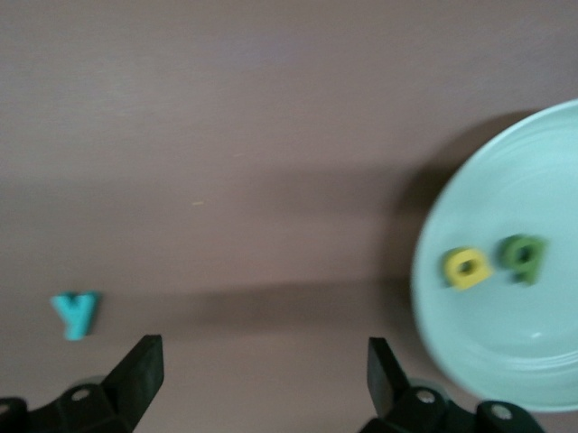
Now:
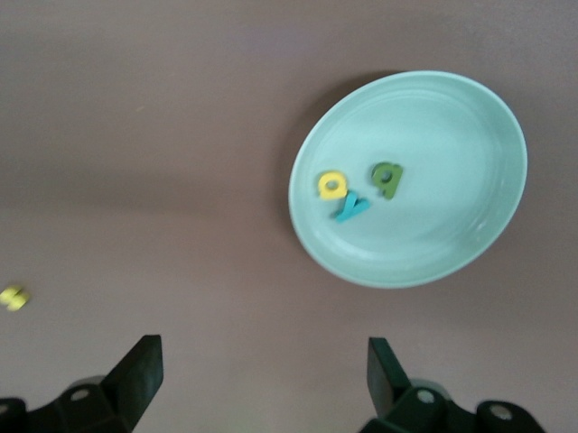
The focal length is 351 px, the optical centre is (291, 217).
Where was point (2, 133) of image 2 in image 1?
[16, 259]
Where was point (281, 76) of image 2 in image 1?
[380, 137]
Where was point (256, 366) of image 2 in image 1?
out of view
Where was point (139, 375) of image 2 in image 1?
on the gripper
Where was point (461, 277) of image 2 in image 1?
out of view
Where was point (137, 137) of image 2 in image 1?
[194, 241]
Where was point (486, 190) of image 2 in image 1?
out of view
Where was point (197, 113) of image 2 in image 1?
[273, 198]
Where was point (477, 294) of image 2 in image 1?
out of view
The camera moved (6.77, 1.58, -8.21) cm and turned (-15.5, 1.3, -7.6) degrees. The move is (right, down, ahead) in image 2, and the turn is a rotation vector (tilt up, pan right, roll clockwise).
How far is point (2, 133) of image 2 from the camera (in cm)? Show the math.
Match in image 1: (16, 259)
Lens distortion: small
Corrected for the turn = (16, 259) rotated by (15.5, -1.3, 7.6) degrees = (1, 125)
Parallax in y = 125 − 133 = -8 px, too small to triangulate
Depth ≈ 29.8 cm
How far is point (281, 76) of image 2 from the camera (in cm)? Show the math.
Match in image 1: (380, 137)
Lens distortion: small
Corrected for the turn = (380, 137) rotated by (15.5, -1.3, 7.6) degrees = (398, 43)
Parallax in x = 398 − 281 = 117 px
Pixels from centre = 398 − 291 = 107 px
Depth = (focal length × move right − pixels from centre × move ahead) / parallax = (351 × 6.77 − 107 × (-8.21)) / 117 = (2376.27 − (-878.47)) / 117 = 3254.74 / 117 = 27.8 cm
